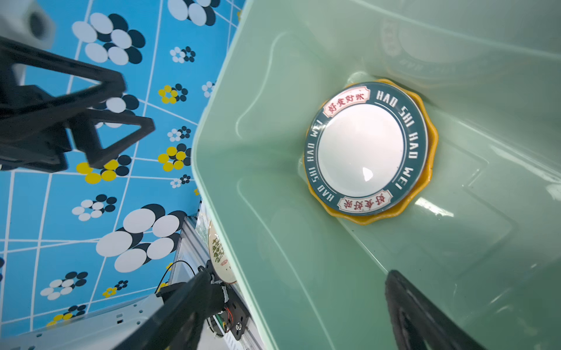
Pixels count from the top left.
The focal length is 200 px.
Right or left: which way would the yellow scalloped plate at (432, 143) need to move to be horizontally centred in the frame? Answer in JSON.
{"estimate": "left"}
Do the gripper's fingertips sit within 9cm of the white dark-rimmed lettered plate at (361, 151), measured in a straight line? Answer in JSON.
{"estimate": false}
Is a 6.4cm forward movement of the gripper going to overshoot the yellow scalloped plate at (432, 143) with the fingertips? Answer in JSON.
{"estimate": false}
